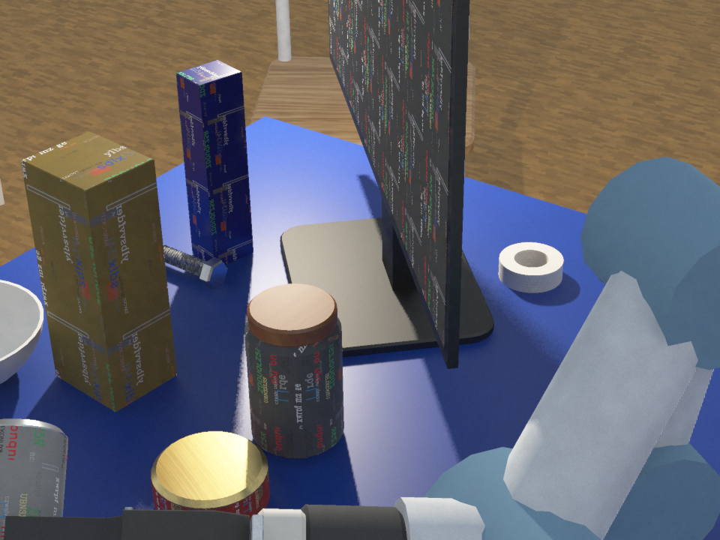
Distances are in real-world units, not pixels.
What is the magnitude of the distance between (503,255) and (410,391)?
0.677 feet

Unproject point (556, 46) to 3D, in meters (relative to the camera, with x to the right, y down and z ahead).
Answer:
(0.604, -0.687, 4.110)

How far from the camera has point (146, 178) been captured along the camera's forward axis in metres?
1.018

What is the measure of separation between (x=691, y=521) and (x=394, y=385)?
337 millimetres

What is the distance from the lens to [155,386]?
1108 millimetres

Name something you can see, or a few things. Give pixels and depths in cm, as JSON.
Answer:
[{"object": "jar", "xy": [295, 370], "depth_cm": 97.9}]

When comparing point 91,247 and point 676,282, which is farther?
point 91,247

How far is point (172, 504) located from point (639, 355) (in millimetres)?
371

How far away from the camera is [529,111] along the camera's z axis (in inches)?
146.31

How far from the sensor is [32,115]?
373.9 centimetres

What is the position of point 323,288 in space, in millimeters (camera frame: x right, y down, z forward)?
(-33, 17, 1219)

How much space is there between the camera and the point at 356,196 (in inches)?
54.69

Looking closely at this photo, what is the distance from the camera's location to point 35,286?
1.247m

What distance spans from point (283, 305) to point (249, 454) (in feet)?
0.370

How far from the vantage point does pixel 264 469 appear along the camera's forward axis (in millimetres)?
969

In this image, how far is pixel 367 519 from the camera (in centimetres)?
72.9

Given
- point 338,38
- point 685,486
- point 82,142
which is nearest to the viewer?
point 685,486

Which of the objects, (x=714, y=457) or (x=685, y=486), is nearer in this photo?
(x=685, y=486)
